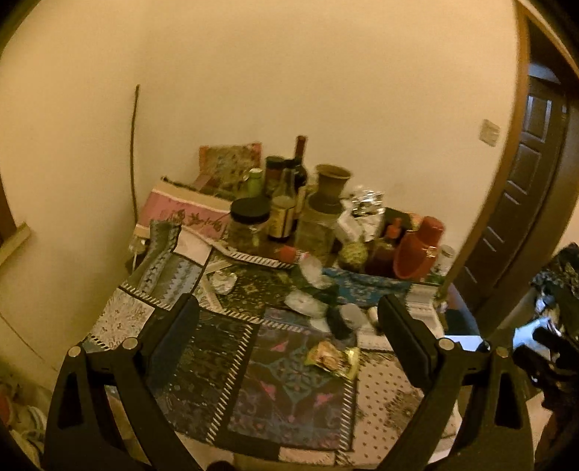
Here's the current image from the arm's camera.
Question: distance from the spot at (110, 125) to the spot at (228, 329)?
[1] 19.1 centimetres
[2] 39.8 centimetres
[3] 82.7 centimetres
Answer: 3

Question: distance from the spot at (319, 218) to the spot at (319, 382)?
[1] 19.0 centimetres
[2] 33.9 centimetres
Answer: 2

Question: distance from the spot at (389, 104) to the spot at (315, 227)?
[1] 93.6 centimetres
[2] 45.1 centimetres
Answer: 2

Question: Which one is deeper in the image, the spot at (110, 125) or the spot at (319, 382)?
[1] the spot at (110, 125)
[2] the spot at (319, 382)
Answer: 1

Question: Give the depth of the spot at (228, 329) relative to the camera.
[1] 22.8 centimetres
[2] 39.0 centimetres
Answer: 2

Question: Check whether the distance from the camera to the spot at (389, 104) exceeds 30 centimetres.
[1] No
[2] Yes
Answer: 2

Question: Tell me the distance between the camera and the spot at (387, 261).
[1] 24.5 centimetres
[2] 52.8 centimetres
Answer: 2

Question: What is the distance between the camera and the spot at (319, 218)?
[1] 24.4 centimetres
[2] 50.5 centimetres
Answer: 2

